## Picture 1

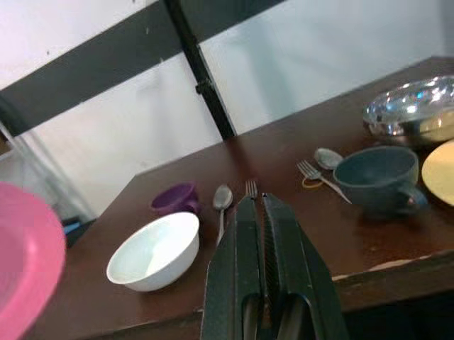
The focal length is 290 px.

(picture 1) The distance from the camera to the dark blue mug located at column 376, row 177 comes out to 381 mm.
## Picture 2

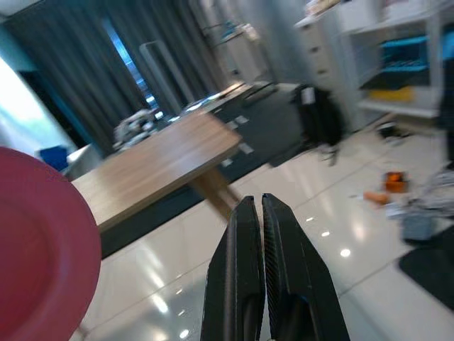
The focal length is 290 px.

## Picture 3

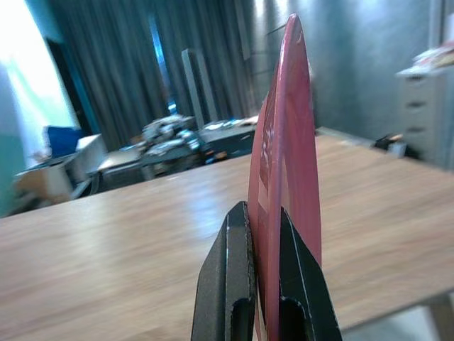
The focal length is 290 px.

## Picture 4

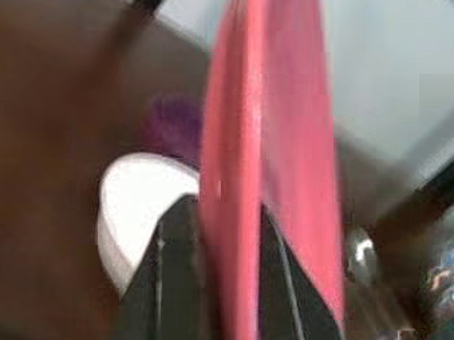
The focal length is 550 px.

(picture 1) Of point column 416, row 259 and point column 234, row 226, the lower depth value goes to point column 234, row 226.
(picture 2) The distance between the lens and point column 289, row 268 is 68 mm.
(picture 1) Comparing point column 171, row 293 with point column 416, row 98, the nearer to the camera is point column 171, row 293.
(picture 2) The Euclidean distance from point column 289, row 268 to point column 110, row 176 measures 900 mm.
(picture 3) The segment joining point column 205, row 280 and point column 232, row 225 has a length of 19 mm.
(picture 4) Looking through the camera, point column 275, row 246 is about 82 mm away.
